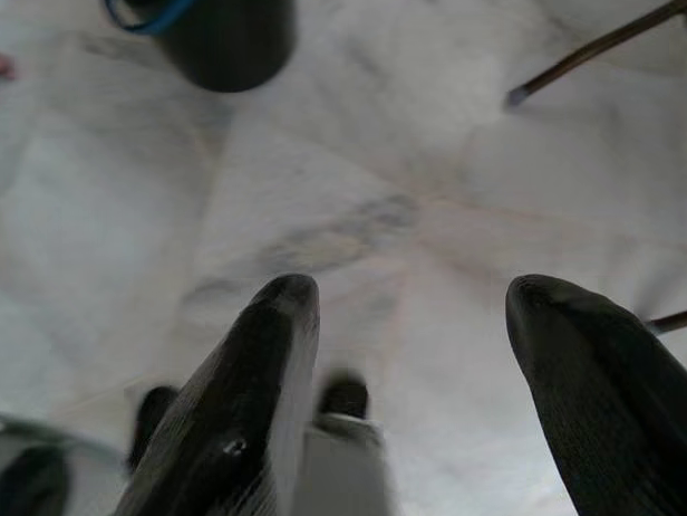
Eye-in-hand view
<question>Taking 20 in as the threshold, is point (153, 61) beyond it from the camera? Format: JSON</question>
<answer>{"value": true}</answer>
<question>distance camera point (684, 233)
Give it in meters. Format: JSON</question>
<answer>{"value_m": 0.799}</answer>
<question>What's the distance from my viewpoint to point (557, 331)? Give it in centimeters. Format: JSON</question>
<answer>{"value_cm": 7.7}</answer>
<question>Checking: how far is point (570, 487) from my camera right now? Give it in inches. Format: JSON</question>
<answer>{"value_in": 3.0}</answer>
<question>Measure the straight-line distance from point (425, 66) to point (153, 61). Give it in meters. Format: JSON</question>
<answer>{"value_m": 0.489}</answer>
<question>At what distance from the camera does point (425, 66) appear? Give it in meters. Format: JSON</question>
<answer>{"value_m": 0.788}</answer>
